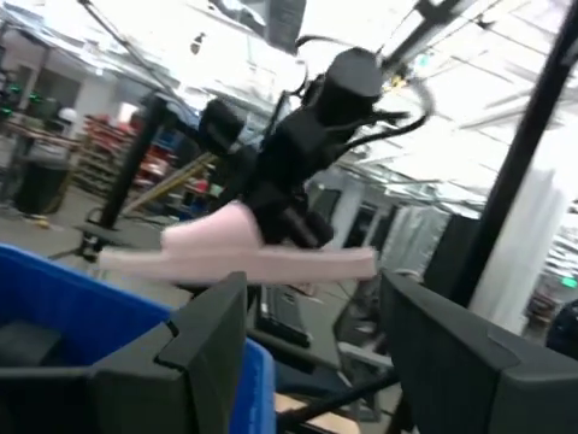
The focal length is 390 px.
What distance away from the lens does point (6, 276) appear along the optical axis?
0.54 m

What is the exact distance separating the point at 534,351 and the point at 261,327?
977 millimetres

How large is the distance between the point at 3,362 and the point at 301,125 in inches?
17.85

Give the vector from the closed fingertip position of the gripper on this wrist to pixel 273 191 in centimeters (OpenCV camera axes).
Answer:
(-2.3, -4.5, 27.7)

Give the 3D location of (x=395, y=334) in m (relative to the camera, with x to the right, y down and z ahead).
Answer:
(0.026, 0.028, 0.094)

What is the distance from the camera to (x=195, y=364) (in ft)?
0.20

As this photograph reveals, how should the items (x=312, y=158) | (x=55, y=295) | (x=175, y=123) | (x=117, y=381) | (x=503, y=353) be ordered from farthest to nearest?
(x=175, y=123)
(x=55, y=295)
(x=312, y=158)
(x=503, y=353)
(x=117, y=381)

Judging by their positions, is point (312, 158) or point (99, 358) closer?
point (312, 158)

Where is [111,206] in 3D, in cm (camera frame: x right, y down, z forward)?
(-47.8, -2.8, 103.4)

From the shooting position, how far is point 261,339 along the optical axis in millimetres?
951

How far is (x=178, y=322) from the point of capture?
7.3 centimetres

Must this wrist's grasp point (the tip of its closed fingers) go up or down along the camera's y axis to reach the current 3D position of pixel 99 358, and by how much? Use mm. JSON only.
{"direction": "down", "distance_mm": 184}

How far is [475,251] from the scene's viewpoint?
24.61 inches

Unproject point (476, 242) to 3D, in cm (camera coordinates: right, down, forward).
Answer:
(29.7, 4.1, 62.5)

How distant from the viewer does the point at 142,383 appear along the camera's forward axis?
43 millimetres

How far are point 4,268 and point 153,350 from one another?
0.61 m

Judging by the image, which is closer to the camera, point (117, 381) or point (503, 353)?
point (117, 381)

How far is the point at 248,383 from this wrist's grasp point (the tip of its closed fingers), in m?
0.41

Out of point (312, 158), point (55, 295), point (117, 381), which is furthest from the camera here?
point (55, 295)

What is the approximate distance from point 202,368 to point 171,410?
13 millimetres

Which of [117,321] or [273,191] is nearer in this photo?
[273,191]

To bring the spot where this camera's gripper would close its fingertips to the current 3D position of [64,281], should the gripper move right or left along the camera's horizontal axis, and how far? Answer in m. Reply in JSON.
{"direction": "left", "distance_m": 0.332}

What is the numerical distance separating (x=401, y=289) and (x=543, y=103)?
664 mm

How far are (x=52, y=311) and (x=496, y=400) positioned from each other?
24.75 inches

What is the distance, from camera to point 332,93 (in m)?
0.37

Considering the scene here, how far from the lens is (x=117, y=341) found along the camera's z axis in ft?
1.81

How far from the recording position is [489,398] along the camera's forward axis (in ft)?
0.20
